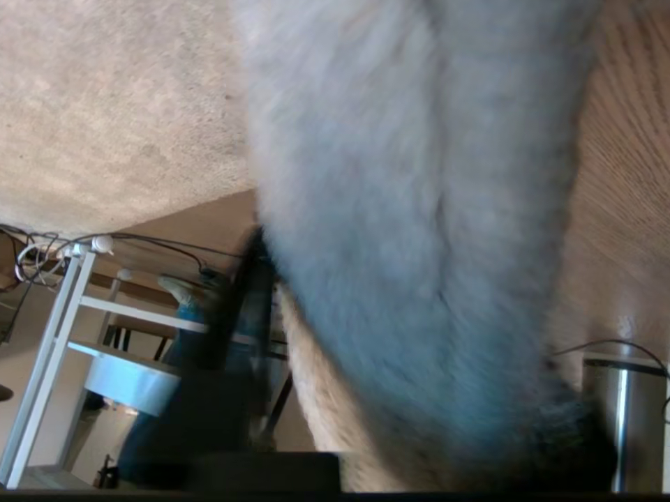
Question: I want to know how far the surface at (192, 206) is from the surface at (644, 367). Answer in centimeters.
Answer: 105.9 cm

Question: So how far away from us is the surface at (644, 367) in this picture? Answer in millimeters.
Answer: 1072 mm

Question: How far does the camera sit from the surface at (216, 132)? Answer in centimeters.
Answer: 40.0 cm

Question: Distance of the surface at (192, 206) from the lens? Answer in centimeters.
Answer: 63.5 cm

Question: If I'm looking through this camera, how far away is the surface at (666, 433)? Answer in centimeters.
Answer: 101.1 cm

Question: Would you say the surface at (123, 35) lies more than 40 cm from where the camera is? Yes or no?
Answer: No

